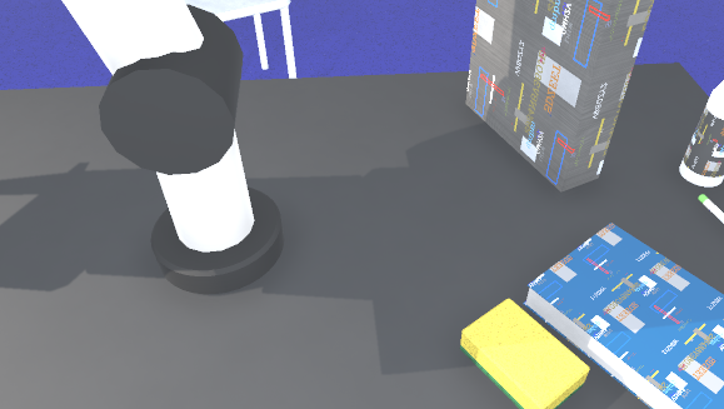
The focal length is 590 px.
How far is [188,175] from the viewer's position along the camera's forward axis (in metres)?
0.515

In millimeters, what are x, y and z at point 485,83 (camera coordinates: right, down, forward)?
(160, -157, 754)

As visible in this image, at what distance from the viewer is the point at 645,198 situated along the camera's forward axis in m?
0.669

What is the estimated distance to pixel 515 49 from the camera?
2.208ft

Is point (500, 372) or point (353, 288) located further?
point (353, 288)

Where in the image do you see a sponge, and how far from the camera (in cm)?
(523, 360), 48.9 cm

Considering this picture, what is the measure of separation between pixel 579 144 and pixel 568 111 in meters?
0.040

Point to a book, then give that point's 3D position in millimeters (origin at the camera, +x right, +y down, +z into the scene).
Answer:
(663, 334), at (260, 112, 503)

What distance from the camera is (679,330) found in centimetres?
50.5

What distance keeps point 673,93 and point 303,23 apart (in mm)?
2256

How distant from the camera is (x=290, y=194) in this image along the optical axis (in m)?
0.692

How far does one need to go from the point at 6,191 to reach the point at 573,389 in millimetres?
659

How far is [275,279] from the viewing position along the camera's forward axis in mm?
599

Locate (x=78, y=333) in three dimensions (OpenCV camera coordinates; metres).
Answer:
(-0.265, 0.120, 0.560)

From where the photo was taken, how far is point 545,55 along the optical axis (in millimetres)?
628

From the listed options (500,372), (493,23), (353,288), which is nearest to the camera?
(500,372)

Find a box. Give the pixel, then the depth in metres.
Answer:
(563, 20), 0.586 metres

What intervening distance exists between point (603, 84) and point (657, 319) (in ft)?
0.775

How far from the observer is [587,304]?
1.734 ft
